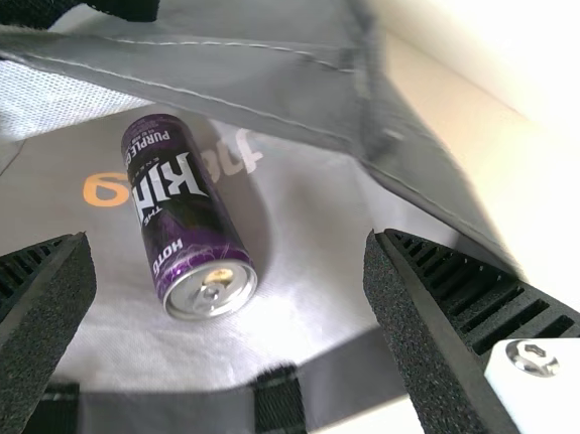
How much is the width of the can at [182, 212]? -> The real-world width of the can at [182, 212] is close to 5.4 centimetres.
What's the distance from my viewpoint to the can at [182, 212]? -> The can at [182, 212] appears at a camera distance of 24.1 centimetres.
